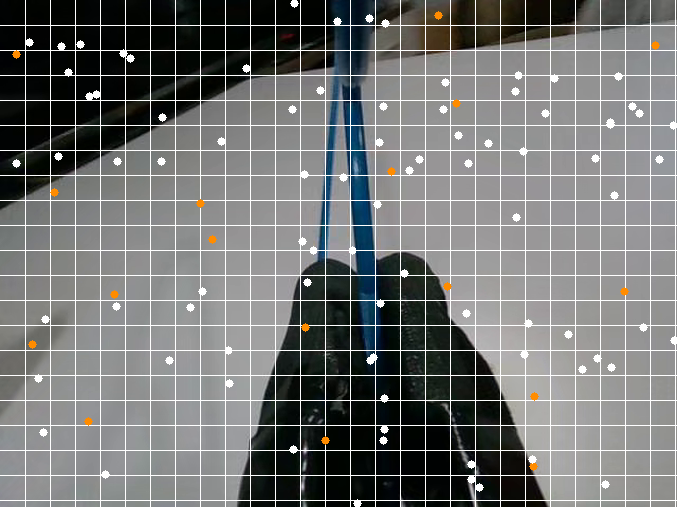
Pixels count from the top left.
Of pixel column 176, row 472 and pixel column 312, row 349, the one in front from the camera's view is pixel column 312, row 349.
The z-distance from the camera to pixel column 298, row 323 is 7.2 centimetres.
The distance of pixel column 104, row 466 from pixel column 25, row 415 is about 7.6 centimetres.
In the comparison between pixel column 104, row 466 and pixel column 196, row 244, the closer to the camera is pixel column 104, row 466.
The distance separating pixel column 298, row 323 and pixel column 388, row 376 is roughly 1.7 centimetres.
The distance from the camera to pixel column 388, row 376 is 6.9 centimetres.
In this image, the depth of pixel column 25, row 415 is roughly 23.0 centimetres.
